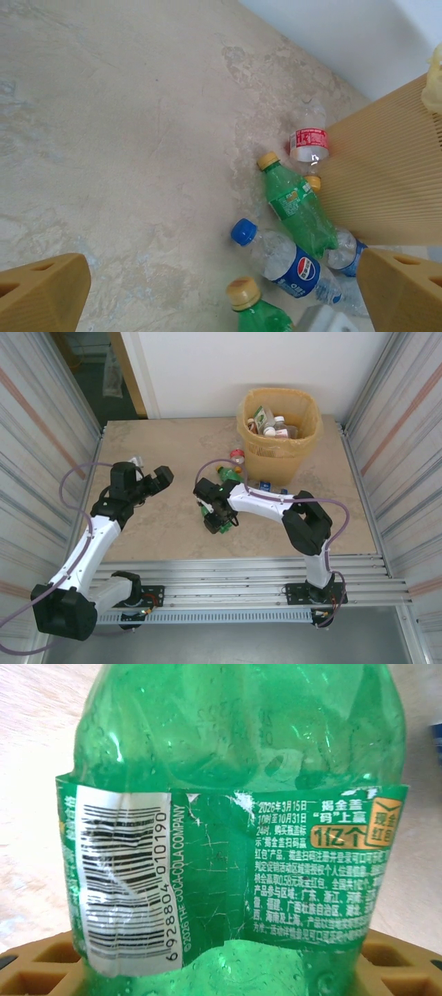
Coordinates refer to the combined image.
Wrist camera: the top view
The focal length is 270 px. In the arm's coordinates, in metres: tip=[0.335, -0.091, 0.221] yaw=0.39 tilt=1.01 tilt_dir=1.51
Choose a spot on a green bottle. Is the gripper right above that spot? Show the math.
Green bottle: at (300, 207)
Going straight down, the gripper lands at: (93, 273)
Error right in the picture ≈ 0.240 m
Error up in the picture ≈ 0.087 m
Picture right, in the arm's axes = (cos(yaw), sin(yaw)) = (cos(0.39), sin(0.39)) = (0.925, 0.380)
Picture up, in the arm's axes = (-sin(yaw), cos(yaw)) = (-0.380, 0.925)
Move = error right × picture right + error up × picture up = 0.240 × (0.925, 0.380) + 0.087 × (-0.380, 0.925) = (0.189, 0.172) m
Goal = tip + move = (0.335, -0.091) + (0.189, 0.172) = (0.524, 0.081) m
Distance to move = √(0.189² + 0.172²) = 0.256 m
Lined up (within 0.02 m)? 0.256 ≥ 0.02, so no
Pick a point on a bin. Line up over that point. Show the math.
Bin: at (386, 180)
Going straight down, the gripper lands at: (93, 273)
Error right in the picture ≈ 0.311 m
Error up in the picture ≈ 0.117 m
Picture right, in the arm's axes = (cos(yaw), sin(yaw)) = (cos(0.39), sin(0.39)) = (0.925, 0.380)
Picture up, in the arm's axes = (-sin(yaw), cos(yaw)) = (-0.380, 0.925)
Move = error right × picture right + error up × picture up = 0.311 × (0.925, 0.380) + 0.117 × (-0.380, 0.925) = (0.243, 0.226) m
Goal = tip + move = (0.335, -0.091) + (0.243, 0.226) = (0.578, 0.135) m
Distance to move = √(0.243² + 0.226²) = 0.332 m
Lined up already (within 0.02 m)? 0.332 ≥ 0.02, so no
